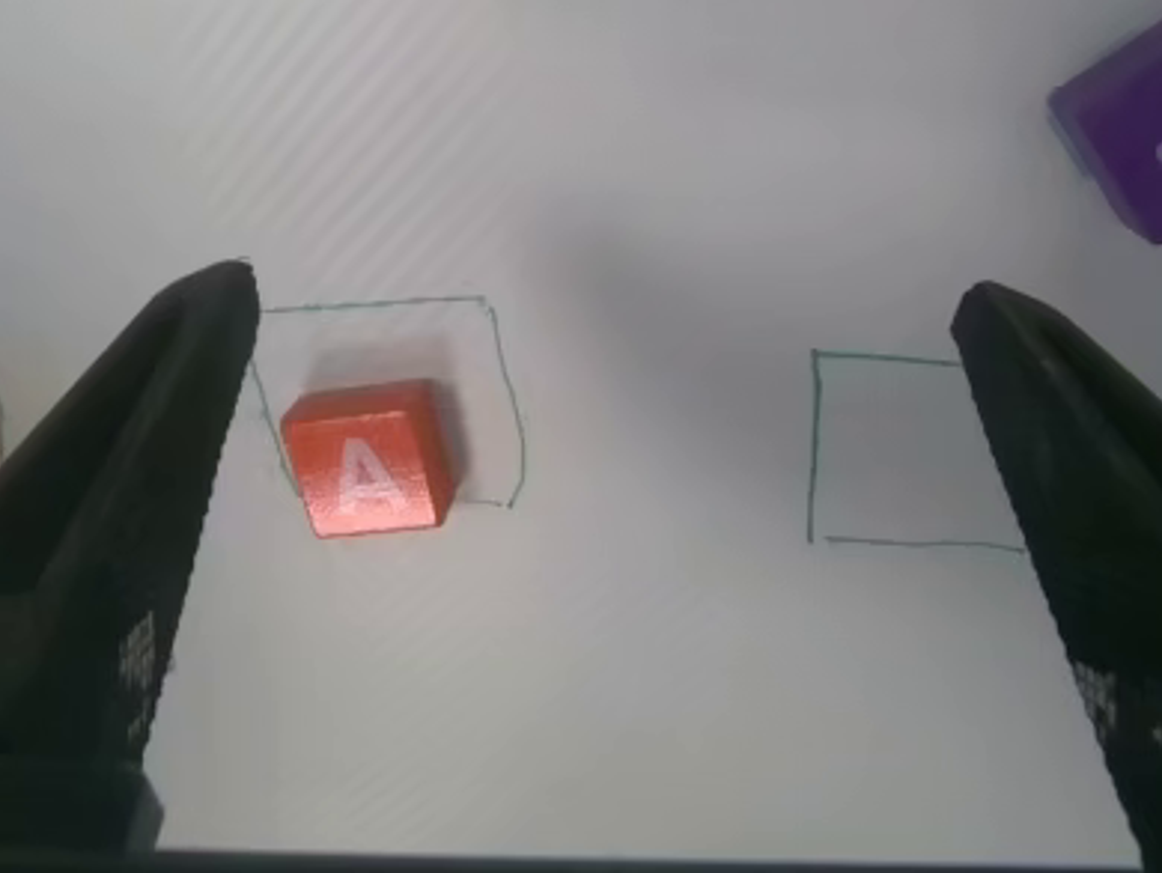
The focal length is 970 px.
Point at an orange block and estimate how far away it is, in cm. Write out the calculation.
Pixel: (367, 454)
Opposite edges: (292, 469), (446, 450)
Size in the image = sqrt((446 - 292)^2 + (469 - 450)^2) = 155 px
Actual size: about 3.3 cm
Depth = focal length * actual size / size in the image = 970 * 3.3 / 155 = 20.7 cm
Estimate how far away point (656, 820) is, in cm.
25.0
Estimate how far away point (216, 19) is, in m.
0.188
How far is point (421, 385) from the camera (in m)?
0.208
